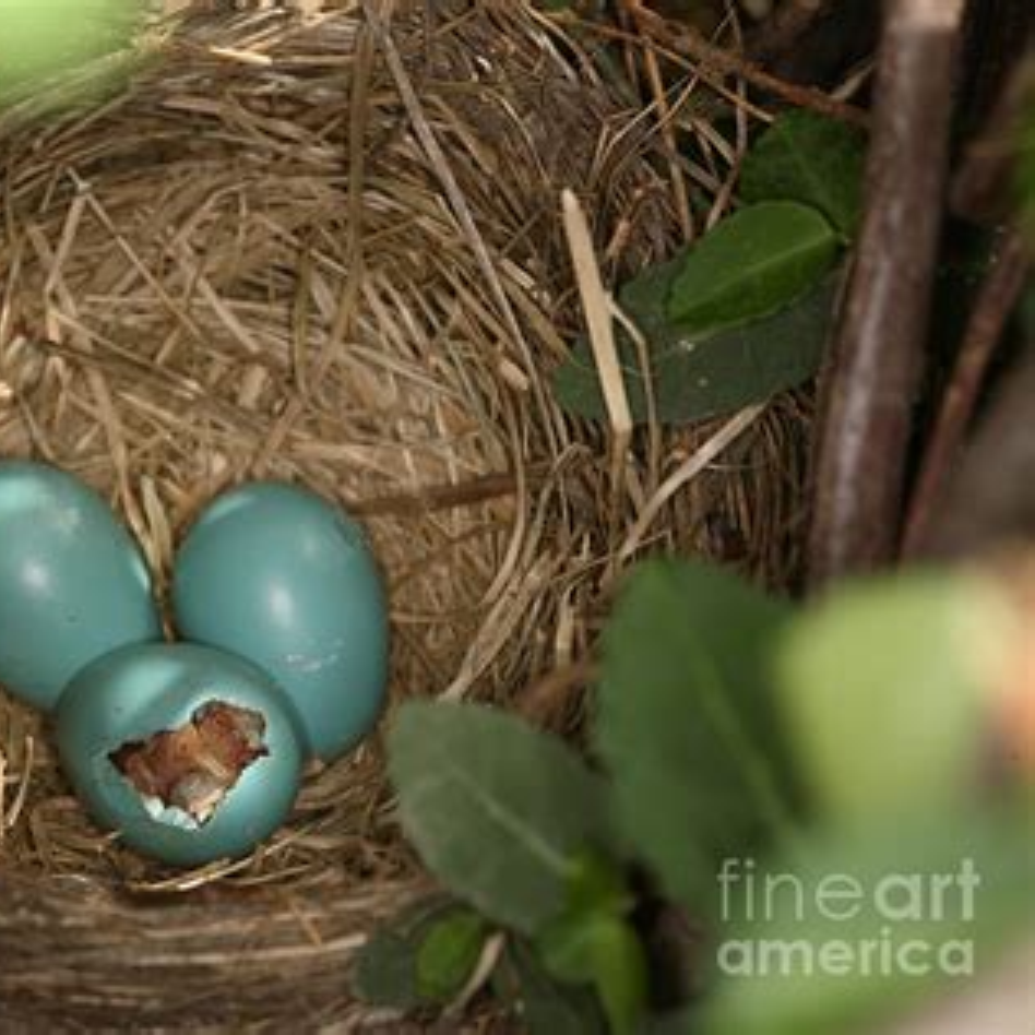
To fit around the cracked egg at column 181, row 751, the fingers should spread 21 millimetres.
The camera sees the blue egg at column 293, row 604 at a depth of 342 millimetres.
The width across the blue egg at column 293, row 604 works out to 17 millimetres.
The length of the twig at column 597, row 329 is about 28 millimetres.
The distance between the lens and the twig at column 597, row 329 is 330 millimetres.
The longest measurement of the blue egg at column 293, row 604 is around 27 millimetres.
